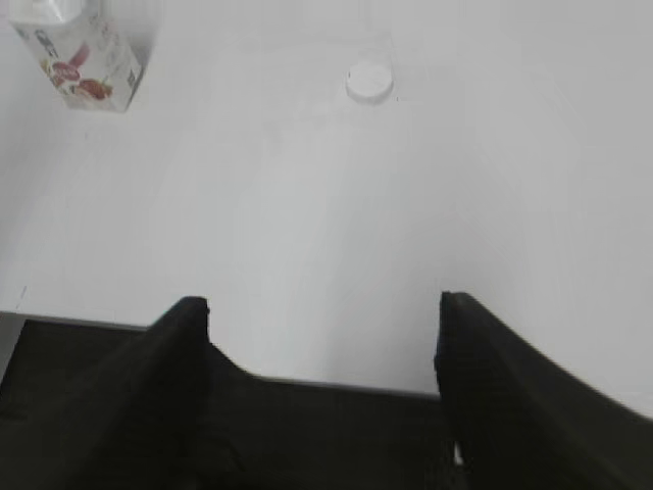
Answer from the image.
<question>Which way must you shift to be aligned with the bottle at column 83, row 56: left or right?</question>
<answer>Left, I think.</answer>
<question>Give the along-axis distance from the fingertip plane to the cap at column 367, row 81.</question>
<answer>13.3 in in the pointing direction.</answer>
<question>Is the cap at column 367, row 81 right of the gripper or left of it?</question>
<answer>From what I can see, right.</answer>
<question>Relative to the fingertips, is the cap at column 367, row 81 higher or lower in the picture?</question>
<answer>In the picture, the cap at column 367, row 81 appears higher than the fingertips.</answer>
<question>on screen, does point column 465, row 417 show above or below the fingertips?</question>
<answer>In the picture, point column 465, row 417 is below the fingertips.</answer>
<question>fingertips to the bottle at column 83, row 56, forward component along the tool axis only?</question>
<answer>About 12.0 in.</answer>
